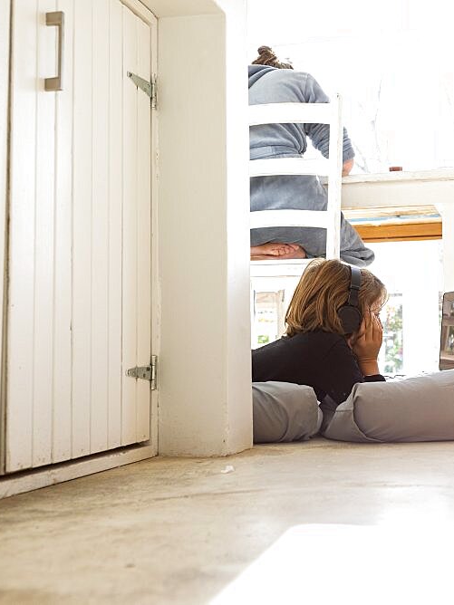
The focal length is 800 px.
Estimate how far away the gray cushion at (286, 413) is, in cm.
201.0
